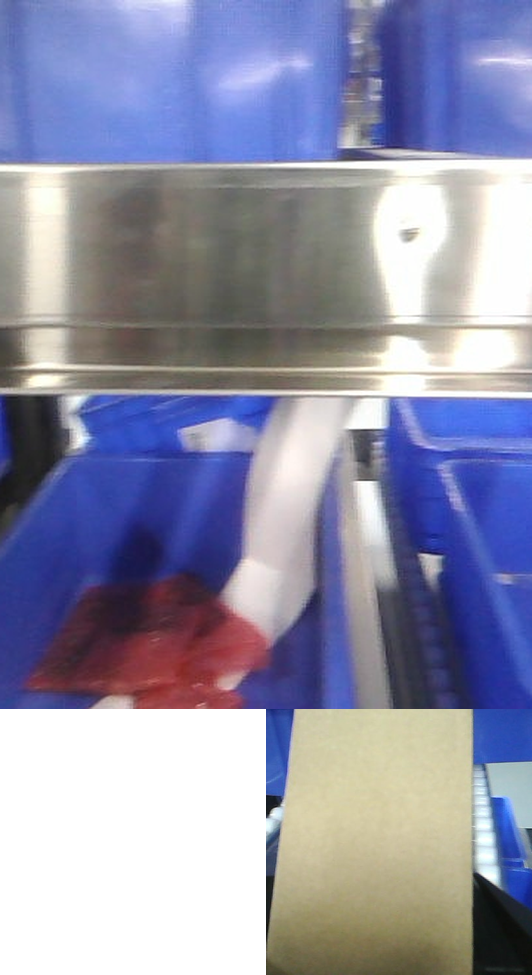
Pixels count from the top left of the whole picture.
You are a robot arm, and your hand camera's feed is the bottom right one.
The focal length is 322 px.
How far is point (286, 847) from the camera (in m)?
0.09
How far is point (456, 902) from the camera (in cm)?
7.9
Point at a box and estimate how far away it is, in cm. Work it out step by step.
Position in the image: (373, 825)
Edge pixels: (284, 818), (472, 818)
Span in pixels = 472 - 284 = 188 px
Actual span ≈ 4.9 cm
Depth = focal length × actual span / span in pixels = 322 × 4.9 / 188 = 8.4 cm
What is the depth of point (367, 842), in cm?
8.2
